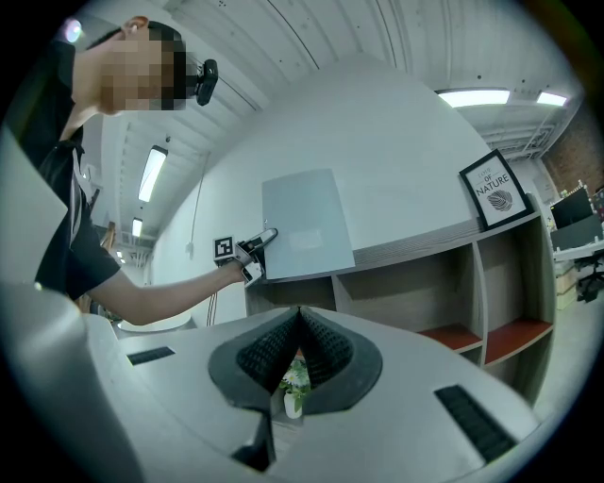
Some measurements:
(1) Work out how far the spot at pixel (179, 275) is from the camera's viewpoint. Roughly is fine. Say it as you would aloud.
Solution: one hundred twenty-three centimetres
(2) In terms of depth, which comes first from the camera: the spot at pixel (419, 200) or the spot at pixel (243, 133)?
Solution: the spot at pixel (419, 200)
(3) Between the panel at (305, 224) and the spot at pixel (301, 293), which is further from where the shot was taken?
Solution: the spot at pixel (301, 293)
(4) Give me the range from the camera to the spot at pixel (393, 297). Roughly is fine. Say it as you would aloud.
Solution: thirty-four centimetres
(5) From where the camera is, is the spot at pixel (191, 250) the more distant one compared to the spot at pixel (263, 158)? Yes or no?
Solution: yes
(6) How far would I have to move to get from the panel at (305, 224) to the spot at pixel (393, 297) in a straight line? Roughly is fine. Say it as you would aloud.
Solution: thirty-two centimetres
